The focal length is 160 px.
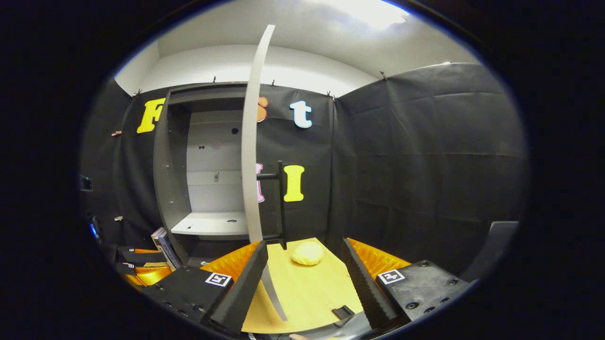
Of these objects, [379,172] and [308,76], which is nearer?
[379,172]

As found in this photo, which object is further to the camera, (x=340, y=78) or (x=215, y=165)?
(x=340, y=78)

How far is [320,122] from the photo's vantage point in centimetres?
125.1

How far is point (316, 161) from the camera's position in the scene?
1.228 m

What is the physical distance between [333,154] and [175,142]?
1177mm

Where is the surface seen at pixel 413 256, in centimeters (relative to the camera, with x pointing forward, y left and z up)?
(57.5, -63.2, -54.1)

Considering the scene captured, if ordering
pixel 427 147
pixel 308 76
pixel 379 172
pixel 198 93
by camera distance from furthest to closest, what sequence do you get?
pixel 308 76, pixel 379 172, pixel 427 147, pixel 198 93

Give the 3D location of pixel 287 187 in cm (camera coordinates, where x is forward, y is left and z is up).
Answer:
(111.5, 11.7, -11.4)

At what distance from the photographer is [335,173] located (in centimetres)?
127.7

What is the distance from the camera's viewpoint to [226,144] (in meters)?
0.680

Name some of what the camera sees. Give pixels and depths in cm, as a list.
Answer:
- door [253, 156]: 14.7 cm
- table [302, 287]: 44.5 cm

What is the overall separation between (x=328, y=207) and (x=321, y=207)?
0.066 metres

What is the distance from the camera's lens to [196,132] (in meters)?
0.607

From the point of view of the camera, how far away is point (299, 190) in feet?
3.811

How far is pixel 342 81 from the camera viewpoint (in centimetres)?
143.1

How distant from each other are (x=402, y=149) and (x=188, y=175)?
1.164 metres

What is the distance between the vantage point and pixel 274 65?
3.534 ft

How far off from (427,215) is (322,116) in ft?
3.869
